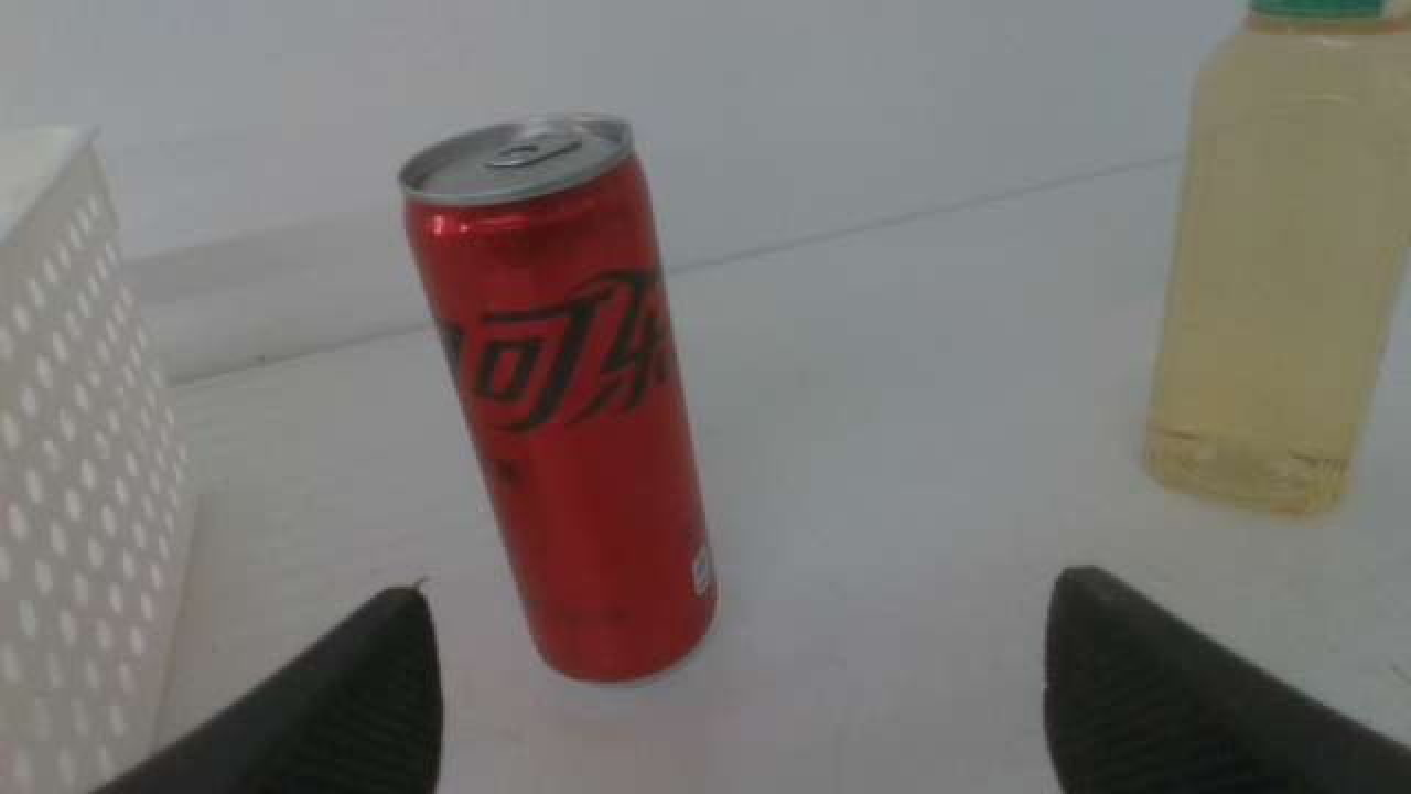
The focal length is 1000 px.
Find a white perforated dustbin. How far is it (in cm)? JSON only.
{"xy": [80, 508], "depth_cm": 26.7}
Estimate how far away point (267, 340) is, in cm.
50.0
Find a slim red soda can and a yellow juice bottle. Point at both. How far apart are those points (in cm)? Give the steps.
Slim red soda can: pixel (565, 398), depth: about 21.9 cm
Yellow juice bottle: pixel (1286, 252), depth: about 27.2 cm
Gap in the image plane: about 19.2 cm
Depth gap = 27.2 - 21.9 = 5.3 cm
Straight-line distance = sqrt(gap in the image plane^2 + depth gap^2) = sqrt(19.2^2 + 5.3^2) = 19.9 cm
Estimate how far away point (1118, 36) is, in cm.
53.2
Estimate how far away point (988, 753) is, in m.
0.256
